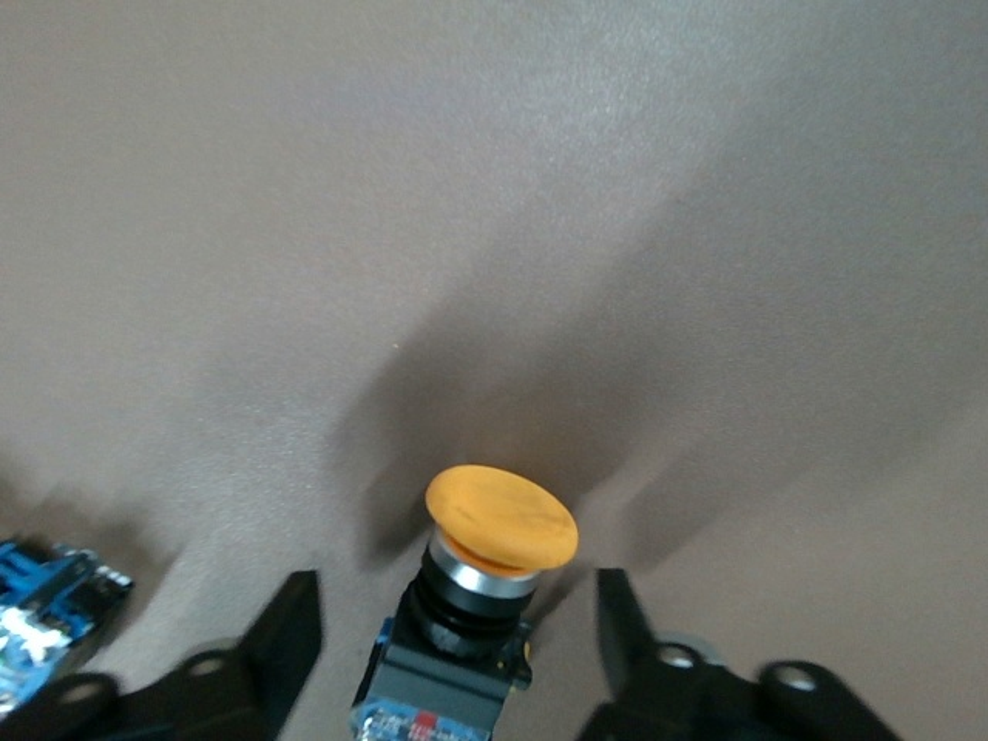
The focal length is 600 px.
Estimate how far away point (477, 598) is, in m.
0.138
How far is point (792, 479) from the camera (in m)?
0.162
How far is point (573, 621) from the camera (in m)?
0.173
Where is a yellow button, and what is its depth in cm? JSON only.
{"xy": [502, 524], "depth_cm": 13.7}
